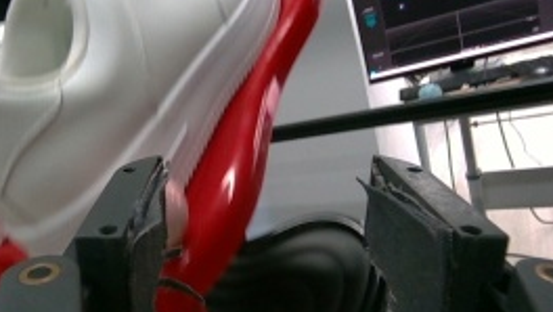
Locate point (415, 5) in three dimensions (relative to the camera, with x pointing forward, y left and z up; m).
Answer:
(1.547, -0.448, 0.491)

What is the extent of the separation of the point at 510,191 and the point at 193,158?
1.64m

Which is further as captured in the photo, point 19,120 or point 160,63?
point 160,63

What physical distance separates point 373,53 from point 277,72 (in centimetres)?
142.6

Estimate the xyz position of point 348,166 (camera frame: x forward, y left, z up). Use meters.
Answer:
(1.775, -0.268, -0.041)

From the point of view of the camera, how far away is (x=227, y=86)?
9.71 inches

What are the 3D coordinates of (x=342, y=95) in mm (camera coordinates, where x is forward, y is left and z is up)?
(1693, -233, 219)

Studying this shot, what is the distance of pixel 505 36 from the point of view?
5.021 ft

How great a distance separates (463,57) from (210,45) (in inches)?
59.34

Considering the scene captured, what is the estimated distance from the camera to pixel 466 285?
7.4 cm

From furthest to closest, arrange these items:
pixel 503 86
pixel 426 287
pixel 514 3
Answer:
1. pixel 514 3
2. pixel 503 86
3. pixel 426 287

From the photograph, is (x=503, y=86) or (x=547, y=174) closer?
(x=503, y=86)

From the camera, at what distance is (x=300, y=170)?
6.068 ft

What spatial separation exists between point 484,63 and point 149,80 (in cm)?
155.7

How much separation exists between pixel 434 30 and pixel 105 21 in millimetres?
1515

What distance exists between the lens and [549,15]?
58.58 inches

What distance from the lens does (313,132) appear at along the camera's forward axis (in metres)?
1.18

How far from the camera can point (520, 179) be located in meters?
1.62

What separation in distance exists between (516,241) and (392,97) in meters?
0.83

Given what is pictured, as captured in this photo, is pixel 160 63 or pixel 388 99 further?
pixel 388 99

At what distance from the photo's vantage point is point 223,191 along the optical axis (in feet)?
0.71

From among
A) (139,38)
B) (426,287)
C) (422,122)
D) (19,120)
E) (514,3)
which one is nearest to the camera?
(426,287)

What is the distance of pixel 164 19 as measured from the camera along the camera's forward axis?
0.22 metres
